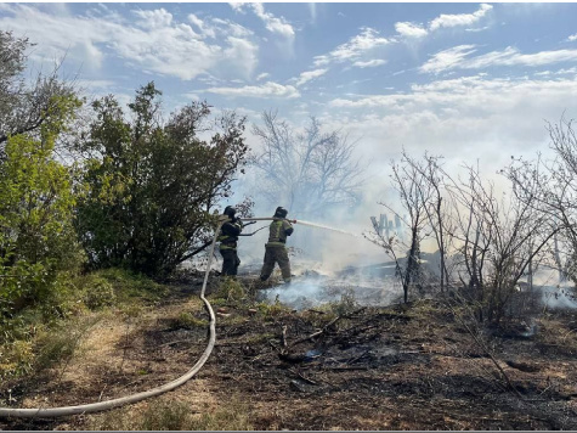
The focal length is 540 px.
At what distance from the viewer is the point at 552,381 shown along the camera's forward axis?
16.0 feet

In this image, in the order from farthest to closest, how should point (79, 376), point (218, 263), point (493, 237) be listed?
point (218, 263) → point (493, 237) → point (79, 376)

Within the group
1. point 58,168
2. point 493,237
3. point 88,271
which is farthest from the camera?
point 88,271

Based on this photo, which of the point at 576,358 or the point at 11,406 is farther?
the point at 576,358

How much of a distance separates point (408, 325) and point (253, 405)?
318 centimetres

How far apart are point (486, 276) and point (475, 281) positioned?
176 millimetres

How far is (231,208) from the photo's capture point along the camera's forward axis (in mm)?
12966

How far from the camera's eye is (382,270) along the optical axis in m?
16.3

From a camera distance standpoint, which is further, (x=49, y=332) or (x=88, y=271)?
(x=88, y=271)

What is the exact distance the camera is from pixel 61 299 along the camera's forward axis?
7.37m

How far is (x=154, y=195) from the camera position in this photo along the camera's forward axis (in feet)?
38.4

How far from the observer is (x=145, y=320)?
7972 mm

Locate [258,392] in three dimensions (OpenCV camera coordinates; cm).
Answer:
(-27, 155, 482)

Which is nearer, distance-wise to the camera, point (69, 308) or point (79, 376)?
point (79, 376)

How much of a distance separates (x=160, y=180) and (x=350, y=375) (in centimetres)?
773

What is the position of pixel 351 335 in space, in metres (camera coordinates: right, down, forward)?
(0.77, 1.44, 6.58)

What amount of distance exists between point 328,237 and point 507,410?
68.7 ft

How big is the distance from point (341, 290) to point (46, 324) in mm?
6208

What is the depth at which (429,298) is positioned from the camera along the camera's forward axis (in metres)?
8.33

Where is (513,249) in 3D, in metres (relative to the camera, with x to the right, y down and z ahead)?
(3.07, 0.46, 7.30)

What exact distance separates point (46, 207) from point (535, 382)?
5.73 metres

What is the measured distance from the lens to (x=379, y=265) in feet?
55.8

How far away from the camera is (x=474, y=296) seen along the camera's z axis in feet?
25.8
